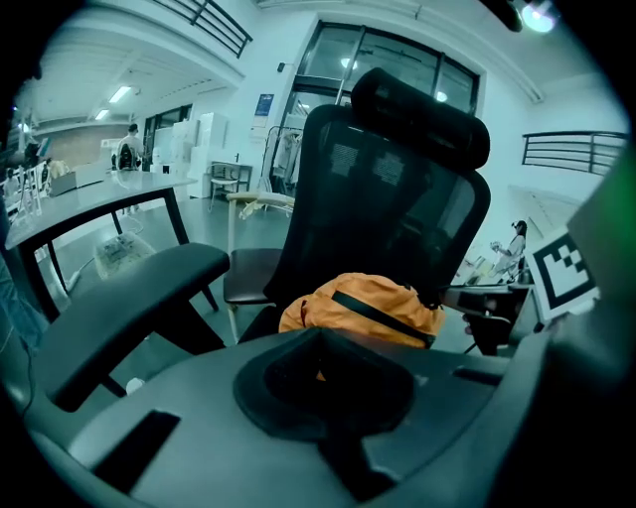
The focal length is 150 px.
(1) Let me know the depth of the dark chair @ [249, 273]. Measure in cm.
Solution: 56 cm
(2) The spot at [249, 309] or the spot at [202, 181], which one's closer?
Solution: The spot at [249, 309]
(3) The spot at [300, 125] or the spot at [369, 320], farther from camera?
Solution: The spot at [300, 125]
(4) Can you tell me which is farther away, the spot at [219, 153] or the spot at [451, 190]?
Solution: The spot at [219, 153]
